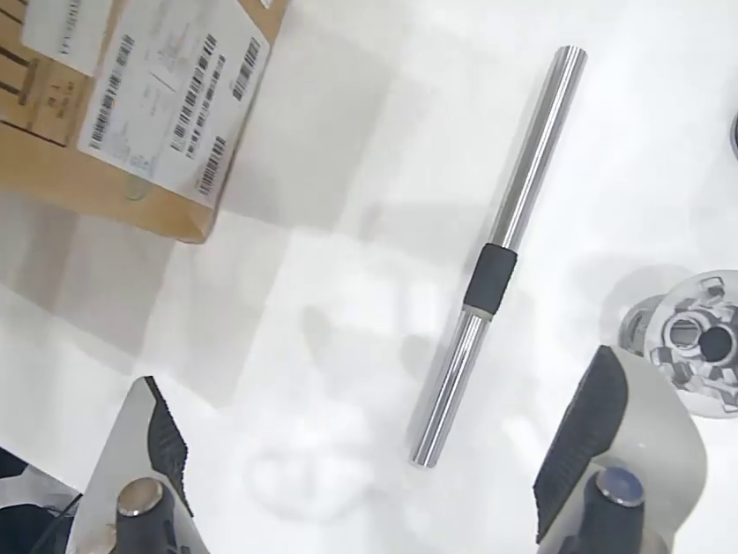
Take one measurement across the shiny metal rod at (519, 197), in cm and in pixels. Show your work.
Actual size ≈ 23.1 cm
Edge pixels: (422, 466), (574, 47)
Size in the image = sqrt((574 - 422)^2 + (466 - 47)^2) = 446 px
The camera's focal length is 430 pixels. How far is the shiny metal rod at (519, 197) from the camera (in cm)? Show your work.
Distance = focal length * actual size / size in the image = 430 * 23.1 / 446 = 22.3 cm
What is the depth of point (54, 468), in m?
0.322
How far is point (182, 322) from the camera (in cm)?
28.2
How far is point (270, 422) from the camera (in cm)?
27.4
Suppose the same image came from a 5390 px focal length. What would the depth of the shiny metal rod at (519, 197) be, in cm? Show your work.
Distance = focal length * actual size / size in the image = 5390 * 23.1 / 446 = 279.2 cm
